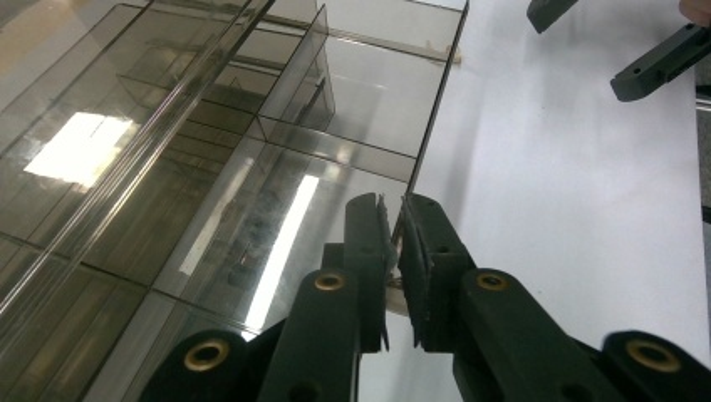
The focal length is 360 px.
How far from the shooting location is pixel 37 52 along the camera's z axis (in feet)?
0.95

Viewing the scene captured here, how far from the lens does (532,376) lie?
0.05 m

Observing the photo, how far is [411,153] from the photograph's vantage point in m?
0.23

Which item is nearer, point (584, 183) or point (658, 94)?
point (584, 183)

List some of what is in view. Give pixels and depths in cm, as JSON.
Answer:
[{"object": "lid", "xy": [368, 163], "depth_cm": 23.1}]

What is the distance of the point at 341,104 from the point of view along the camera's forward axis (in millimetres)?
256

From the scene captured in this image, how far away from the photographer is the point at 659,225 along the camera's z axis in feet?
0.66

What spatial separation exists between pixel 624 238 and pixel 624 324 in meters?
0.05

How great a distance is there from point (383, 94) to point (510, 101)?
3.48 inches

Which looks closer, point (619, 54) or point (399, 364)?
point (399, 364)

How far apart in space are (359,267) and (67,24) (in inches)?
14.53

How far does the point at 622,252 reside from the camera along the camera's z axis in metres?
0.20

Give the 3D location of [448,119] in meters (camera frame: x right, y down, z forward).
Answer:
(0.064, -0.055, 0.245)

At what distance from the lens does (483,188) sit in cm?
21.9

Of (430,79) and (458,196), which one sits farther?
(430,79)

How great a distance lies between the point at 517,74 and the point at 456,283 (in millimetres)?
237

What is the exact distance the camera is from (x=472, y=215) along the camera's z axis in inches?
8.28

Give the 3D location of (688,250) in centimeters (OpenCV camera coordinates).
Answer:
(18.0, 2.7, 19.4)
